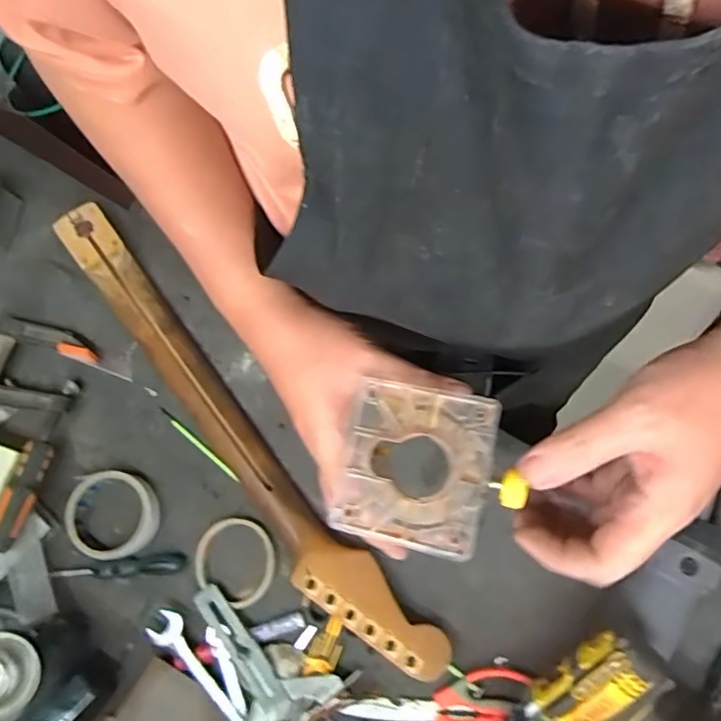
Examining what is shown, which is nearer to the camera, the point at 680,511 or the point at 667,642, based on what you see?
the point at 680,511

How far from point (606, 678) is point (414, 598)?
7.58 inches

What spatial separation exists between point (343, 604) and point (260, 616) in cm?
9.1

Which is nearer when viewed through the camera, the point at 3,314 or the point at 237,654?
the point at 237,654

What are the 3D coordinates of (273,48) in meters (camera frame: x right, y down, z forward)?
(-0.030, -0.108, 0.202)

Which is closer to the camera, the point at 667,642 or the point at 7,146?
the point at 667,642

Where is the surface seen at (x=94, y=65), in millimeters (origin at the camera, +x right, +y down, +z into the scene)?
(-145, -161, 317)

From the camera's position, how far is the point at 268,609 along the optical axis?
577 millimetres

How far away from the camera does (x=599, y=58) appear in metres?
0.134

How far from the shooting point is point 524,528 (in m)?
0.327

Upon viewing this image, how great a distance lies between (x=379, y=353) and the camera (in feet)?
1.128

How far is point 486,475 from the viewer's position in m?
0.318

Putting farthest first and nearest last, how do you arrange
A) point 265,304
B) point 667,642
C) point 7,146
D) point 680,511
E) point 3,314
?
point 7,146, point 3,314, point 667,642, point 265,304, point 680,511

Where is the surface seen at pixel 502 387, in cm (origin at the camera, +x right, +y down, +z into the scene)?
(11.8, 2.3, 47.6)

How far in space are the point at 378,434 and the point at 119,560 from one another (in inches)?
15.70

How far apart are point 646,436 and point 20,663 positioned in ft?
1.642

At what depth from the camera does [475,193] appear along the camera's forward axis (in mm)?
252

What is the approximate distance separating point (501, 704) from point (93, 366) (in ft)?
1.821

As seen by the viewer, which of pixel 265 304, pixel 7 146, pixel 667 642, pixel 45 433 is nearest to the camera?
pixel 265 304

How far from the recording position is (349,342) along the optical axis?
0.347 metres

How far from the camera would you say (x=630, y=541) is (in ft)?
0.965

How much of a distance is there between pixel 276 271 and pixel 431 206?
0.302ft

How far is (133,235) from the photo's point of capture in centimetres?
68.8
